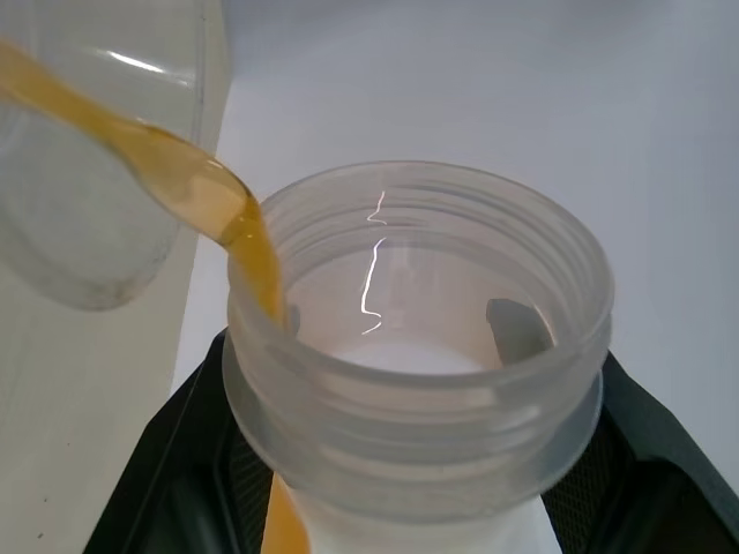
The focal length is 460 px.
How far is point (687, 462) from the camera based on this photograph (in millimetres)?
61

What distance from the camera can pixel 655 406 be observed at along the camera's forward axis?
0.222ft

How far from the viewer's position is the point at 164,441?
63 mm

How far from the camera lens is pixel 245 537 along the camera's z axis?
0.07 m

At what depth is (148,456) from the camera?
0.202 ft

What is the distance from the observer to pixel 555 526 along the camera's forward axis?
7.4 centimetres

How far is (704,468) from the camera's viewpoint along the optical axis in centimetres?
6.1

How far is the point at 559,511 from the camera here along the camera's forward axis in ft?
0.24

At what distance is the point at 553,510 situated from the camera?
0.07 meters
